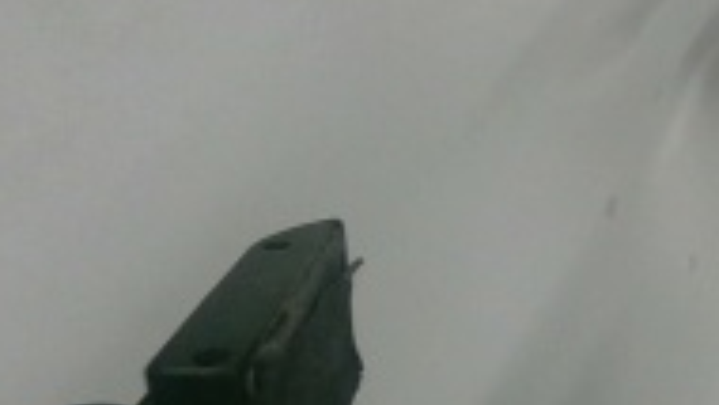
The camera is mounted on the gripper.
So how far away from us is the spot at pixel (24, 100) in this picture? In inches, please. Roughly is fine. 8in
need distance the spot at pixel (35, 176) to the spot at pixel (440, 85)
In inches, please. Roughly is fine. 4in
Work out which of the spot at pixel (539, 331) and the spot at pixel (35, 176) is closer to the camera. the spot at pixel (539, 331)
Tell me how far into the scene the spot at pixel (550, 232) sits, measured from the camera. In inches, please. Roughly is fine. 7in
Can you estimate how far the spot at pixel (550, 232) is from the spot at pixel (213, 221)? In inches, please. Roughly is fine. 3in
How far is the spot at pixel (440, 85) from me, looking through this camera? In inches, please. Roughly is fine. 8in
